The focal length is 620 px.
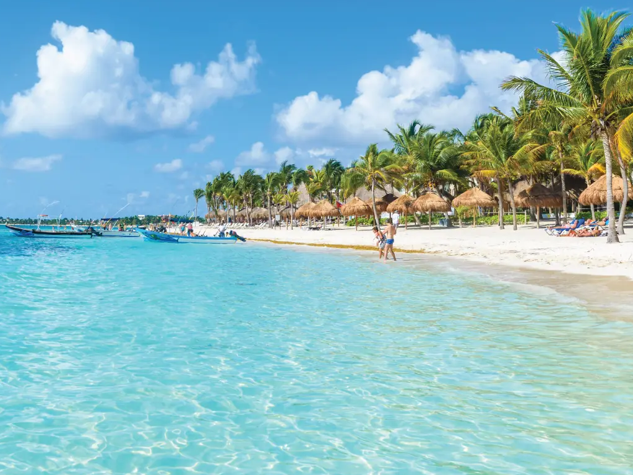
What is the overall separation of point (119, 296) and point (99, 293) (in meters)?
0.81

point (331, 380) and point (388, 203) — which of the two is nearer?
point (331, 380)

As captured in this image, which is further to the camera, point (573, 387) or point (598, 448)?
point (573, 387)

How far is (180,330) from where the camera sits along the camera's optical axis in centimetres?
941

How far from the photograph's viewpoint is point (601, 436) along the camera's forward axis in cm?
505

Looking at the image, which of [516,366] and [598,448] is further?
[516,366]

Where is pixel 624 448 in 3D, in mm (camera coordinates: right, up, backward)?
(2104, -1470, -4813)

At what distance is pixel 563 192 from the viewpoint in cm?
4006

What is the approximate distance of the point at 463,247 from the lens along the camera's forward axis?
88.5ft

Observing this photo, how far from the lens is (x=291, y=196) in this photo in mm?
77054

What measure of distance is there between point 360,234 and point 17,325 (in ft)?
122

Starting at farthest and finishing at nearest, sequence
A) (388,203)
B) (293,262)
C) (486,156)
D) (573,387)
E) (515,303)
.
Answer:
(388,203)
(486,156)
(293,262)
(515,303)
(573,387)

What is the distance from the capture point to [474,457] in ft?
15.0

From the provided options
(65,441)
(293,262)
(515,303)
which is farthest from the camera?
(293,262)

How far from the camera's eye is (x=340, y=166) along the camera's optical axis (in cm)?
7656

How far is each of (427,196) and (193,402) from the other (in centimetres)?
4092

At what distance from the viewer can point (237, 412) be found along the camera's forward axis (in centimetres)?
549

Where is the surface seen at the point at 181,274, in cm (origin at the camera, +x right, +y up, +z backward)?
(-435, -118, -1959)

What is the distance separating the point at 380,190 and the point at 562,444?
5755 cm

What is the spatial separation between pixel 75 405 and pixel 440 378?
3.63m

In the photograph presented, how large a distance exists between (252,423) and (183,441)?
663 mm

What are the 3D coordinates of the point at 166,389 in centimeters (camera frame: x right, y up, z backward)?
(-152, -153, -614)

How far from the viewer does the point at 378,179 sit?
51.0 m
